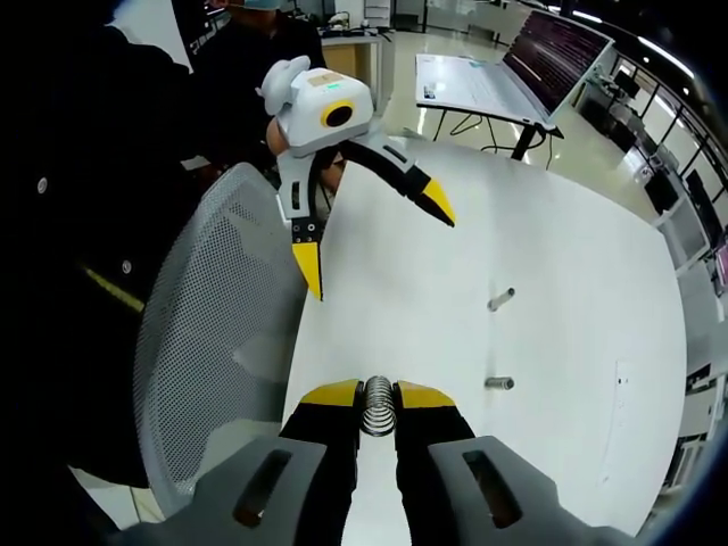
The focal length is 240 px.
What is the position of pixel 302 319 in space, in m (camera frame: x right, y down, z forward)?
(-0.098, 0.055, 0.311)

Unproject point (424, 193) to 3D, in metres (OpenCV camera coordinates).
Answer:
(0.046, -0.078, 0.209)

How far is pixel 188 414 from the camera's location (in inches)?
7.00

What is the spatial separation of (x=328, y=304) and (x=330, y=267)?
0.178 feet

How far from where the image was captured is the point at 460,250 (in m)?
0.347

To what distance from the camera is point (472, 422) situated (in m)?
0.250

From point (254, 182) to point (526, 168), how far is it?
54.3 cm

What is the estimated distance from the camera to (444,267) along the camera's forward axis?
336 mm

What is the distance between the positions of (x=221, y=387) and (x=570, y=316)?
1.722 ft

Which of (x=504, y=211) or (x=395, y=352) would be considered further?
(x=504, y=211)

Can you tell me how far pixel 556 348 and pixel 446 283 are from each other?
21.1 centimetres

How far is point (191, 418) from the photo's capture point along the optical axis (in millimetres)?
180

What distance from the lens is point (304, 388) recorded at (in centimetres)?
27.4

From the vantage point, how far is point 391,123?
5.569ft

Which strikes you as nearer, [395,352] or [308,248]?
[308,248]

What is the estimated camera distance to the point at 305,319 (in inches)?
12.24

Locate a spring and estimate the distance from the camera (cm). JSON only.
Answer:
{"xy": [377, 411], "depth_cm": 9.2}

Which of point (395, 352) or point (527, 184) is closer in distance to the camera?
point (395, 352)
